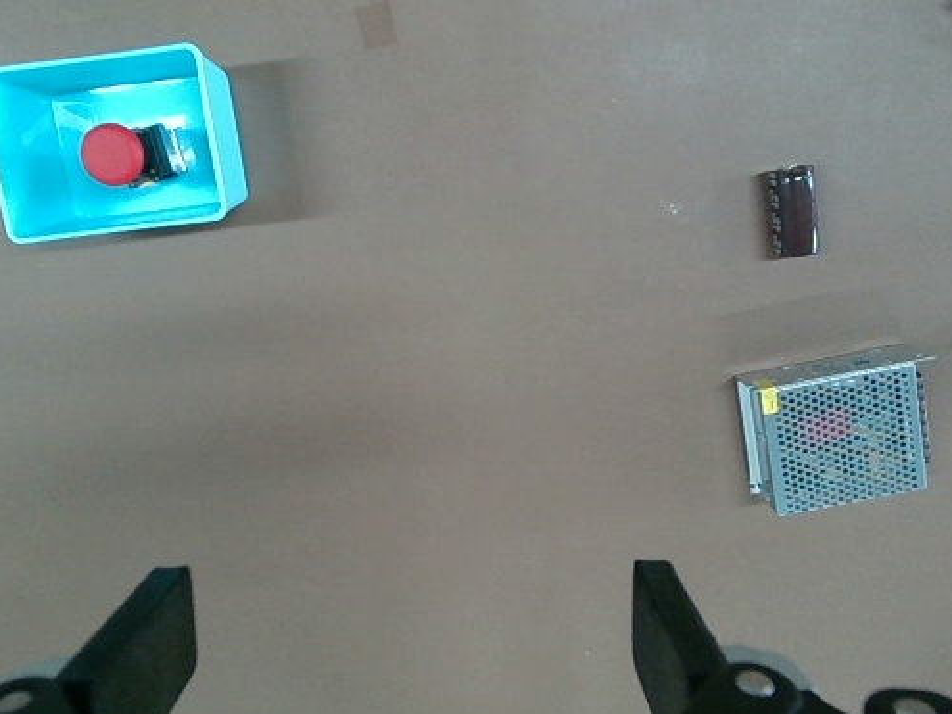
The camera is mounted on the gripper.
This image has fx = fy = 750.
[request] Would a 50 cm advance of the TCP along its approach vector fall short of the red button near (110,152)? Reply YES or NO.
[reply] NO
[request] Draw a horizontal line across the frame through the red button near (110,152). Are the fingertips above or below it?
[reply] below
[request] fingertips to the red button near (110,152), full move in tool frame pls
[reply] 20.8 cm to the left; 12.7 cm up; 30.2 cm forward
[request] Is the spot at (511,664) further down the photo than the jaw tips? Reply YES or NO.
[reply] YES
